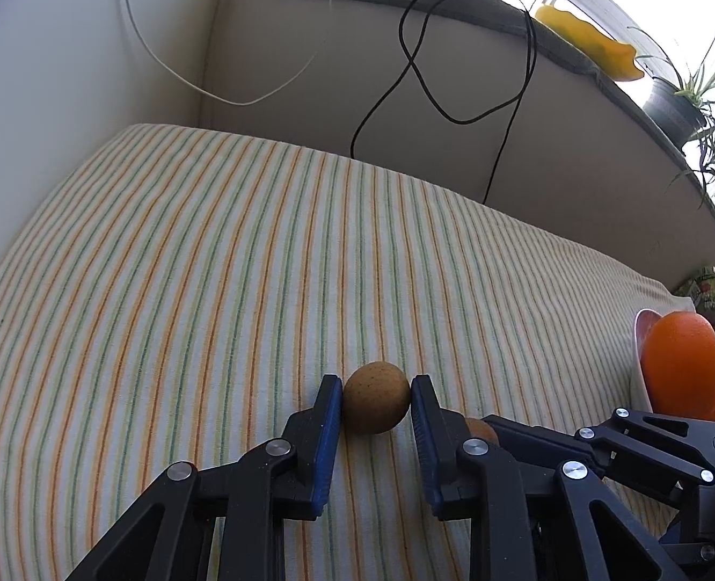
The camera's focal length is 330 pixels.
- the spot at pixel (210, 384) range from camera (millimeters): 108
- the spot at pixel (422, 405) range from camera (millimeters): 99
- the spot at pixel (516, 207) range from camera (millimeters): 470
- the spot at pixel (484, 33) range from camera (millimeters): 272
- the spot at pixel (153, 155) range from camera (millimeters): 172
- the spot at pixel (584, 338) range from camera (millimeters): 192
